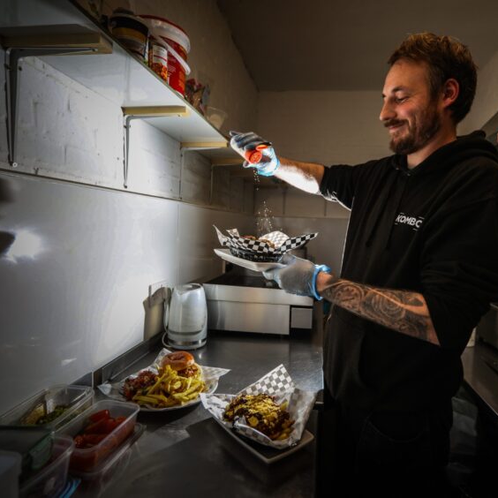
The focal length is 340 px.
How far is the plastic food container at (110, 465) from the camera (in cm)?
73.1
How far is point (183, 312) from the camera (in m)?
1.453
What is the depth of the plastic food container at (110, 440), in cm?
78.1
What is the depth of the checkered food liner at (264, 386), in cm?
98.6
